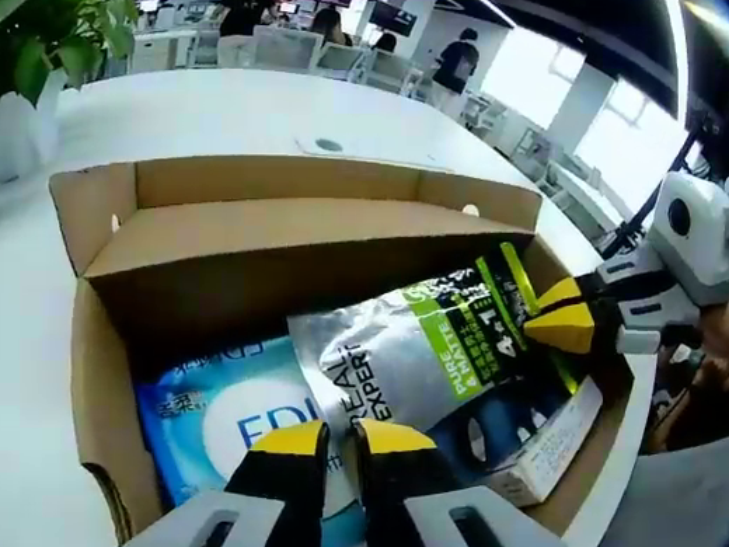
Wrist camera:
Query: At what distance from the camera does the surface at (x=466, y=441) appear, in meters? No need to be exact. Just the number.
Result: 0.12
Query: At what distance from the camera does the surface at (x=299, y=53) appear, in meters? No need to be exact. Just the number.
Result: 1.55
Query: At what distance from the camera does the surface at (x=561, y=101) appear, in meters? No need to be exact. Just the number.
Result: 3.47
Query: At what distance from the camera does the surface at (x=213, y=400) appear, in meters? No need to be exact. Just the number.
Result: 0.11
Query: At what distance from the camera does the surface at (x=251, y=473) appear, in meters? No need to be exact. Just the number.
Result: 0.06
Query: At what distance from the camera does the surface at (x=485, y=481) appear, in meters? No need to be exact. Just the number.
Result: 0.11
